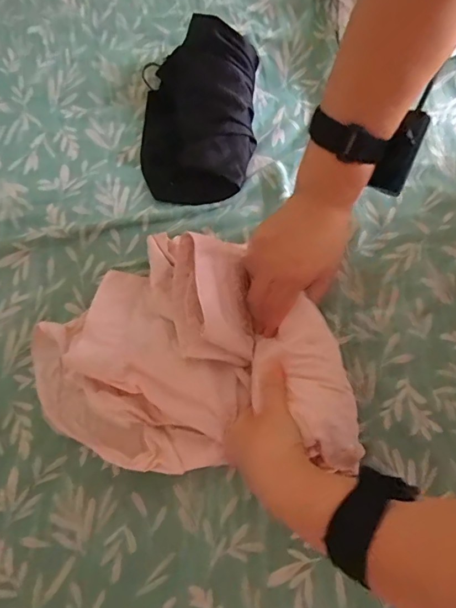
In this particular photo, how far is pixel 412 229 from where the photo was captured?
1.578 feet

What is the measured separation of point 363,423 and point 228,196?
277 mm

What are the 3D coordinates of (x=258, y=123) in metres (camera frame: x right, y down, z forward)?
(0.037, -0.221, 0.537)

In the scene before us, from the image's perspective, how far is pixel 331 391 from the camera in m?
0.382

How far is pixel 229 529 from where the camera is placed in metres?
0.391

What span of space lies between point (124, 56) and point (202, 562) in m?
0.599

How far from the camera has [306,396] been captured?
381mm

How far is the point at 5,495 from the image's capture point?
41.1 cm

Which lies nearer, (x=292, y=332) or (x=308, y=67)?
(x=292, y=332)

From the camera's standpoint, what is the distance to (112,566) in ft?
1.265

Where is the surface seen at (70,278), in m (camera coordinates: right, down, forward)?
(-0.173, -0.029, 0.486)

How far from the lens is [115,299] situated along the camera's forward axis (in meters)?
0.430

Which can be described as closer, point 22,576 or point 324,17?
point 22,576

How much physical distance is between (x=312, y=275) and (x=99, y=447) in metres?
0.244

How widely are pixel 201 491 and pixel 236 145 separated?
36.3 centimetres

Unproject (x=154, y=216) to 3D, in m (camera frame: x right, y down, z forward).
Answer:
(-0.082, -0.098, 0.498)

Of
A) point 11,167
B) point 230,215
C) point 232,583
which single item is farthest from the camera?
point 11,167

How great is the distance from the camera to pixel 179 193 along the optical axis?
513mm

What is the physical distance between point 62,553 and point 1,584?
0.182 feet

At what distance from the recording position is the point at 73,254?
491 millimetres

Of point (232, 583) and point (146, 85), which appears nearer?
point (232, 583)

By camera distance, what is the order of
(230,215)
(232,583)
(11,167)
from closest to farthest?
1. (232,583)
2. (230,215)
3. (11,167)

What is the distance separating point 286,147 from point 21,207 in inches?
12.52
